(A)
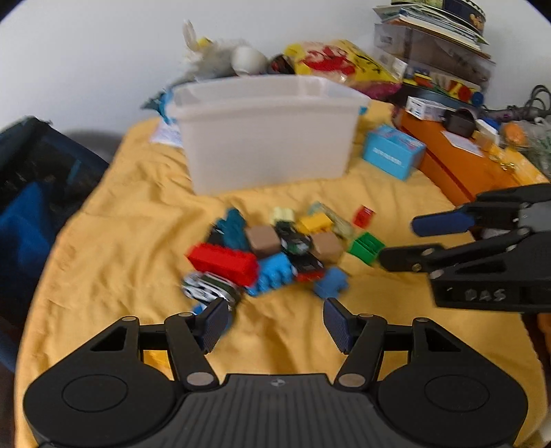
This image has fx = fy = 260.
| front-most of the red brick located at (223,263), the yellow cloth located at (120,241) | the red brick |
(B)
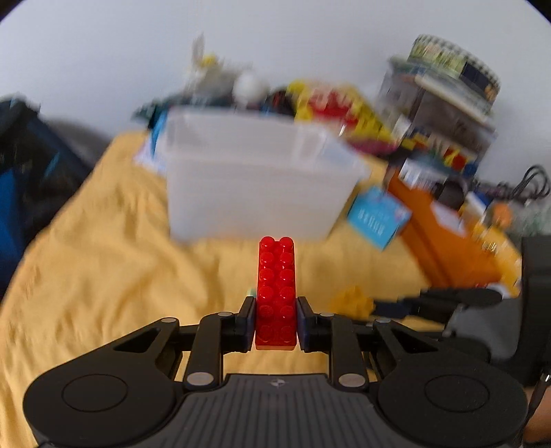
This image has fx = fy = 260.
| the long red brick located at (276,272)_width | 22 mm |
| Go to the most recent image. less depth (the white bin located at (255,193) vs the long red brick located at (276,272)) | the long red brick |
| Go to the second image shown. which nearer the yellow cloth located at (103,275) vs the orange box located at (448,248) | the yellow cloth |
